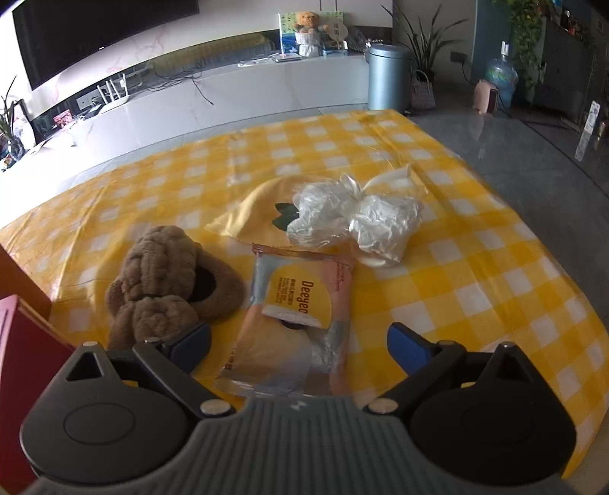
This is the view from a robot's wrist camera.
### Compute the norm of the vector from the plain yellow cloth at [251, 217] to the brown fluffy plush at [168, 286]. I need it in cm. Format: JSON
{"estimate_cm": 10.7}

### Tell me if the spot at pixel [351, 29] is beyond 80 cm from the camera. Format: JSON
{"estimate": true}

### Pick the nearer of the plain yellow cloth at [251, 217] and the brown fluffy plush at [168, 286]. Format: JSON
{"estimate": "brown fluffy plush"}

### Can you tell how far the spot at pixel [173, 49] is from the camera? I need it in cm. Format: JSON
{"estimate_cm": 122.8}

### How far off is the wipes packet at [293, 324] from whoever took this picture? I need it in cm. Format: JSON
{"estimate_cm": 18.4}

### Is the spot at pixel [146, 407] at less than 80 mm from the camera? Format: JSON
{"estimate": true}

